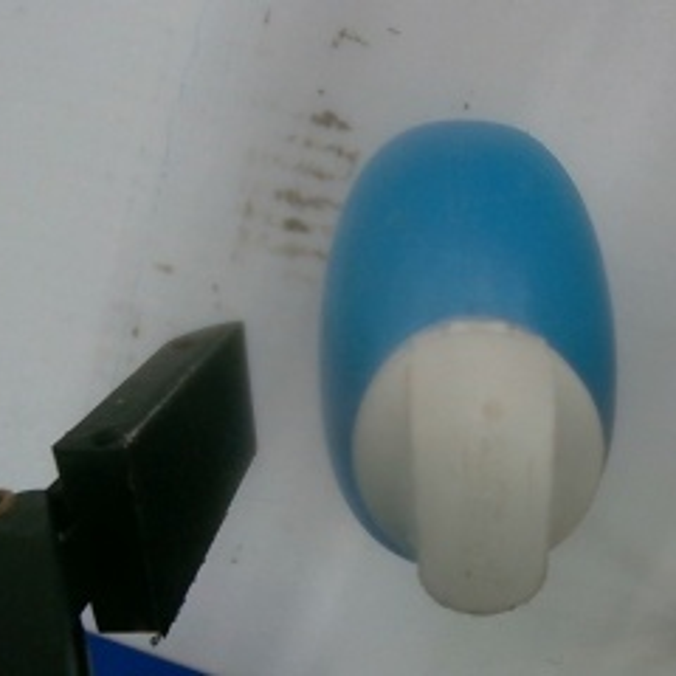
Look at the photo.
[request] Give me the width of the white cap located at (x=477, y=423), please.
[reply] 1.2 inches
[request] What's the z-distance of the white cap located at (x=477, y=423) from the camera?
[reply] 2.8 inches
